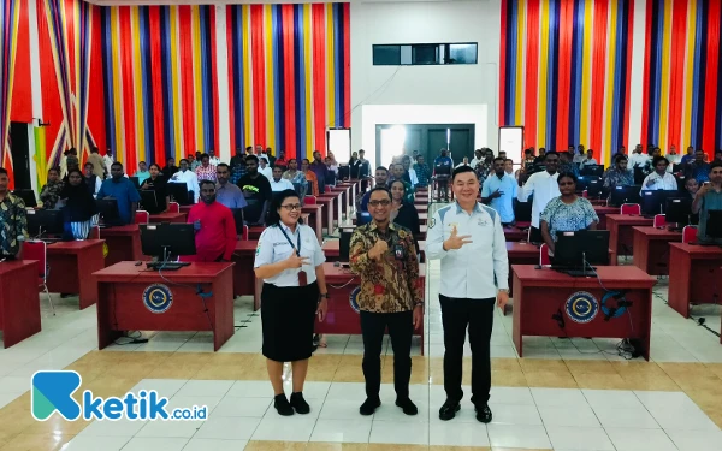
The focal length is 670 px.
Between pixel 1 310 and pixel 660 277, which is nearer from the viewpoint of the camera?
pixel 1 310

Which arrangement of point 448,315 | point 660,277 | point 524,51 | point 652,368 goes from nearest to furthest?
point 448,315 → point 652,368 → point 660,277 → point 524,51

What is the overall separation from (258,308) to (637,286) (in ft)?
12.5

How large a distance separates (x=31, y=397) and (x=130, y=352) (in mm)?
1099

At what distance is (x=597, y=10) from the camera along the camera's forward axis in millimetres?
18719

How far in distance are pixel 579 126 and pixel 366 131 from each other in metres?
6.20

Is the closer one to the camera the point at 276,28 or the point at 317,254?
the point at 317,254

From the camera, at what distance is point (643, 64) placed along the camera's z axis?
18.7m

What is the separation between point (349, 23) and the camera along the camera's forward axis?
19.4 m

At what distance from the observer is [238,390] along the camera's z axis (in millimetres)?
4801

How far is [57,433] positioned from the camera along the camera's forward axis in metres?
4.09

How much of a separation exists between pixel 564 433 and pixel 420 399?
0.99 metres

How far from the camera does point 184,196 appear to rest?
11.3 meters

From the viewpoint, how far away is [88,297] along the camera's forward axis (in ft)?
24.3

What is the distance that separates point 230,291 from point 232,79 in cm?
1480

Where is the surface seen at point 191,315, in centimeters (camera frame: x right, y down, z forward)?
(-148, 79, 586)

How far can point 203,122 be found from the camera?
20094 mm

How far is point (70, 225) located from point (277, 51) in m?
13.2

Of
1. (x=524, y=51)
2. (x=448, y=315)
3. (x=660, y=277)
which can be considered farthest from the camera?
(x=524, y=51)

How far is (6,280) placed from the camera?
19.0 ft

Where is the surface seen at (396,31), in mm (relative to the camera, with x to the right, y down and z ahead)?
(1020, -5568, 19250)

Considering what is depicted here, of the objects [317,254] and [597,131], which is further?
[597,131]

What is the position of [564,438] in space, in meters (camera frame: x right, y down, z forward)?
(1.21, 1.26, 3.98)
